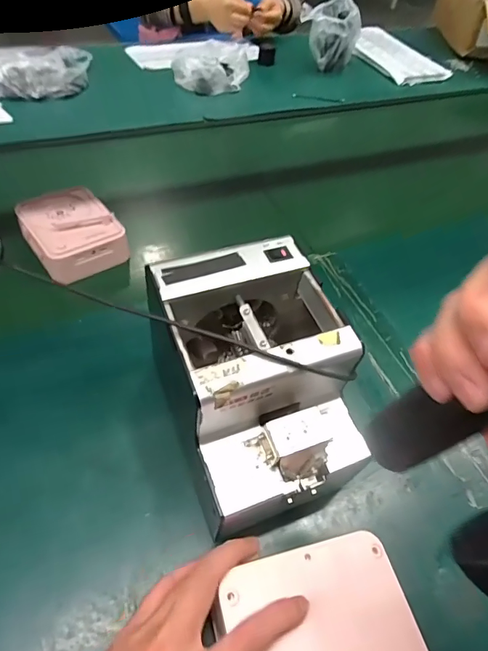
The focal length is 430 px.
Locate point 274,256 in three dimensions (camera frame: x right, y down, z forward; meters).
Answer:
(0.024, -0.055, 0.343)

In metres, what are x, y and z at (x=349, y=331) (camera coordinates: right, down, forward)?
(0.075, 0.004, 0.306)

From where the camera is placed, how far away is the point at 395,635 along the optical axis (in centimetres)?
28.2

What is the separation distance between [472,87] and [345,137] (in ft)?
1.17

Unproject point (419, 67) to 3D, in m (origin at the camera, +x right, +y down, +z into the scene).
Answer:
(0.417, -0.614, 1.021)

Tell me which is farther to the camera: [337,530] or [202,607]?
[337,530]

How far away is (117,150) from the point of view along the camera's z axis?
93.6cm

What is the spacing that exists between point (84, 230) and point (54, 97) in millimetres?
452

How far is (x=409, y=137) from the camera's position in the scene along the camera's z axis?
125.4 centimetres

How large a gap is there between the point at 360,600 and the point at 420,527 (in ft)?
0.36

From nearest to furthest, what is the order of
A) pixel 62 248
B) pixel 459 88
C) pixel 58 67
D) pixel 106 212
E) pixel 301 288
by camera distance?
pixel 301 288
pixel 62 248
pixel 106 212
pixel 58 67
pixel 459 88

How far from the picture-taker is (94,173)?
906 mm

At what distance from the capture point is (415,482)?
0.39 metres

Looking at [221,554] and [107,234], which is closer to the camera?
[221,554]

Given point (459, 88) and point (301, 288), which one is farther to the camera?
point (459, 88)

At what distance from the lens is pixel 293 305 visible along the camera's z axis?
37.2 centimetres

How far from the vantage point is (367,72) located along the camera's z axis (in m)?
1.03

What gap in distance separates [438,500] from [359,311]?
0.22 m

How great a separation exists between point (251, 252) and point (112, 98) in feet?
2.26

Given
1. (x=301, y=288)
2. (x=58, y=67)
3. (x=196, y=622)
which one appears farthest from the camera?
(x=58, y=67)

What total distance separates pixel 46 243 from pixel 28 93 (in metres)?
0.46

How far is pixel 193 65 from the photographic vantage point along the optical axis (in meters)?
0.85

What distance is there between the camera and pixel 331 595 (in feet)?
0.95
